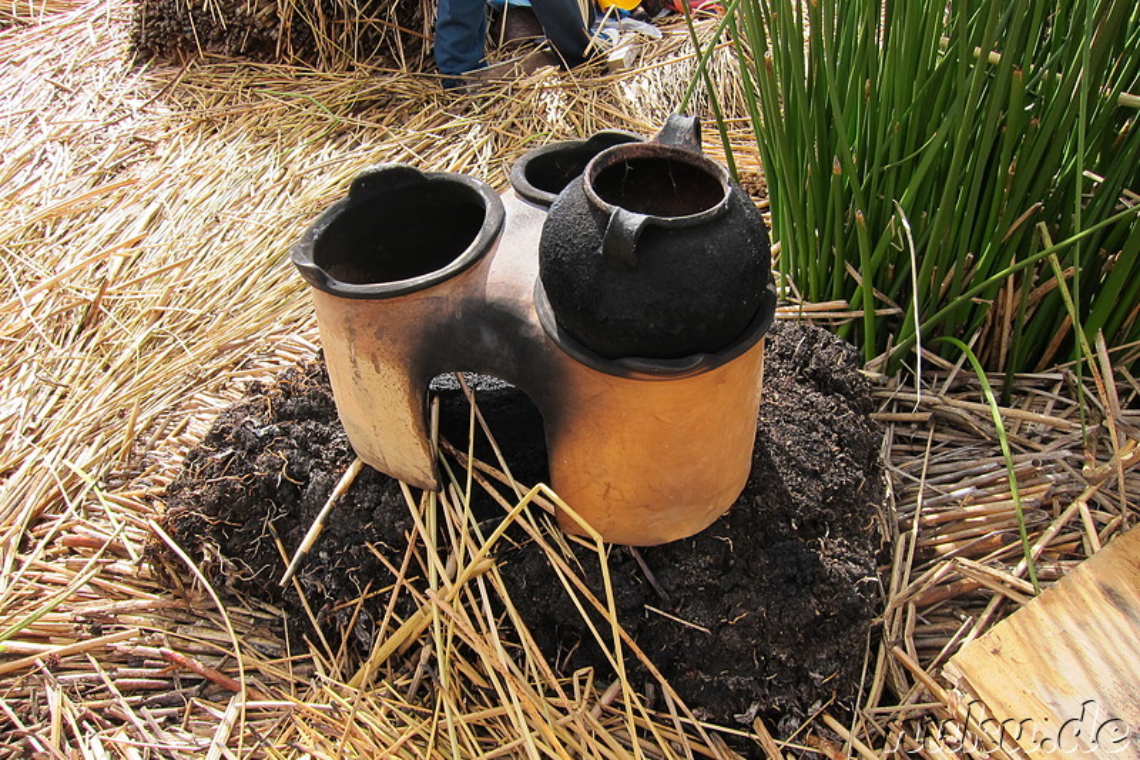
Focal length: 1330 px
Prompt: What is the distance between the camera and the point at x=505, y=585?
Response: About 133 centimetres

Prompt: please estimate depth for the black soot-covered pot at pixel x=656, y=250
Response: About 111 centimetres

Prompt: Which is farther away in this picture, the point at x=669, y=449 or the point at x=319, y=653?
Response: The point at x=319, y=653

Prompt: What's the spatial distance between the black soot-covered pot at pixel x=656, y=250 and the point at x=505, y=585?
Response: About 41 centimetres

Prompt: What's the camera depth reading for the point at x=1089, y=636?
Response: About 123 centimetres

